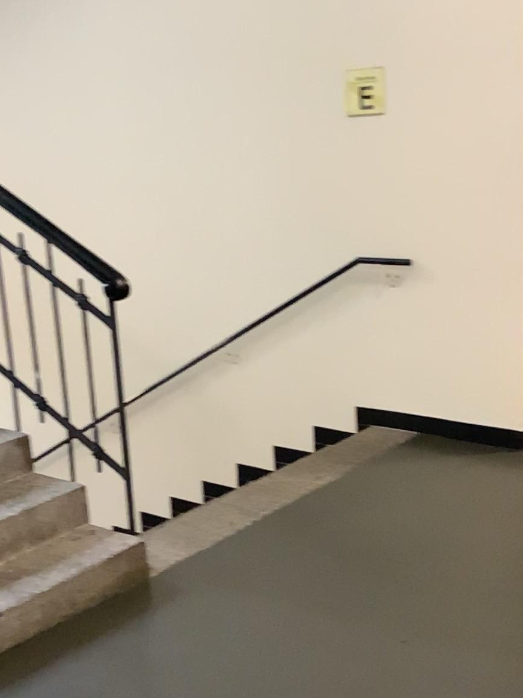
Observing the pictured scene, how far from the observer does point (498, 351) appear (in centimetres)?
444

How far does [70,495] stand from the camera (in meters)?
3.60

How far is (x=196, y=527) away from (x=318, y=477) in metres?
0.70

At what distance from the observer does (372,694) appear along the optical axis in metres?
2.57

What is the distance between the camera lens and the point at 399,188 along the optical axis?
459 cm

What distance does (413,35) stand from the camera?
4.37 meters

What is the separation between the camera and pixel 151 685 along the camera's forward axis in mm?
2691

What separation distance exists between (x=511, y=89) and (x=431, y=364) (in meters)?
1.34

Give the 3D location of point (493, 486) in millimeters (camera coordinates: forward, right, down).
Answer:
(4017, 992, 586)

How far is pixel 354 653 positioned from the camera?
9.13 ft

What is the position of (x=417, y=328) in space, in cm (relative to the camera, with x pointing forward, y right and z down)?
(470, 77, -10)

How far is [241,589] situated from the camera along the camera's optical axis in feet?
10.6

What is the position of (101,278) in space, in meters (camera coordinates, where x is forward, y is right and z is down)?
(3.30, -0.54, -0.24)

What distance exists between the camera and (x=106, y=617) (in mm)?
3122
